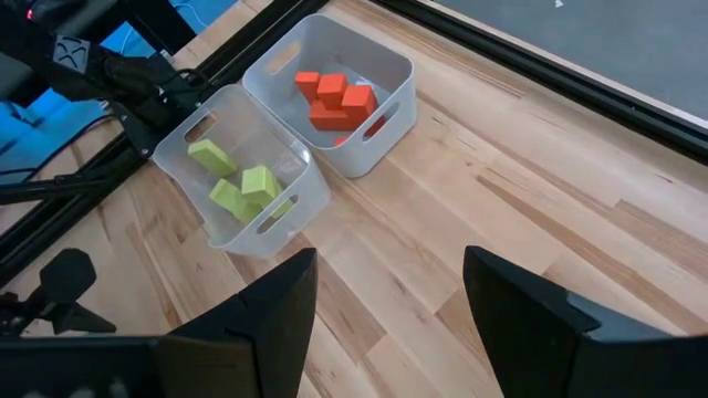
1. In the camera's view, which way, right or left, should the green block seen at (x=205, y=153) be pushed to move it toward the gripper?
right
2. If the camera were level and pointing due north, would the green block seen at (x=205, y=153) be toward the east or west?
west
